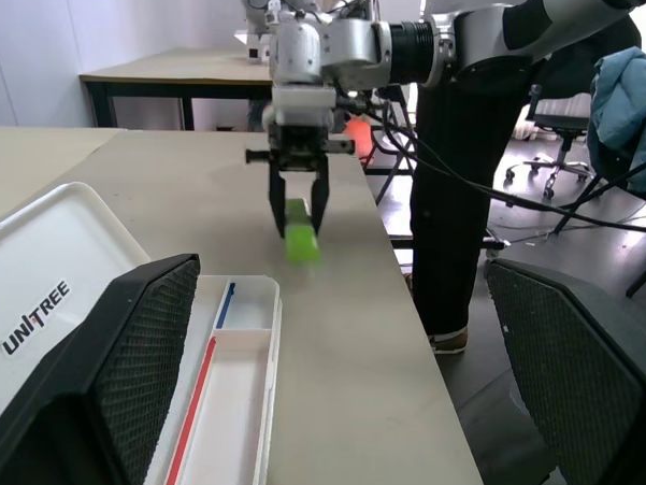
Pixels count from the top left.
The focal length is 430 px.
Operator: Report the depth value at pixel [344, 241]. No need to be exact. Say it as you would aloud.
Robot: Forty centimetres
Operator: Tell me the distance between the camera and pixel [443, 421]. No need to be exact. Say it as you would aloud.
Robot: Twenty-two centimetres
Operator: depth of pixel [262, 331]
No need to be exact. Say it as you would aloud.
Robot: Twenty-five centimetres
Operator: How much distance lies between pixel [344, 241] and pixel [443, 421], point to point? No need to be exact. Say it as you would aloud.
Robot: Twenty centimetres
Operator: Pixel [54, 220] is how far from pixel [123, 259]? No need to be exact. Say it as you would aloud.
Robot: Five centimetres
Operator: Report the depth value at pixel [62, 305]. No need to be exact. Say it as you would aloud.
Robot: Twenty-one centimetres
Operator: How far from the camera would you say pixel [189, 311] is? No need to be exact. Say it as you would aloud.
Robot: Ten centimetres
